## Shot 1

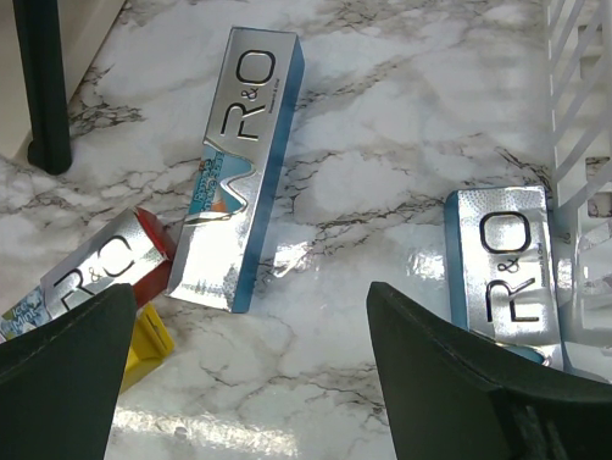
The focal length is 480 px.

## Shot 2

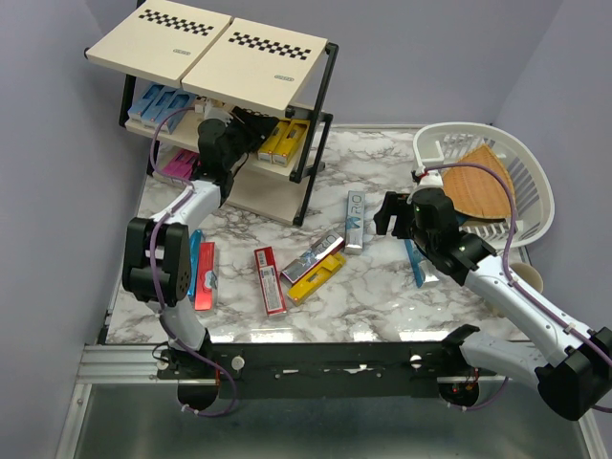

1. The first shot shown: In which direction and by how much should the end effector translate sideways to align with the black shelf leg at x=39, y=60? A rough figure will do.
left by 14 centimeters
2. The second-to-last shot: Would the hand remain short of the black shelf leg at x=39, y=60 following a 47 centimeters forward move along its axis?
no
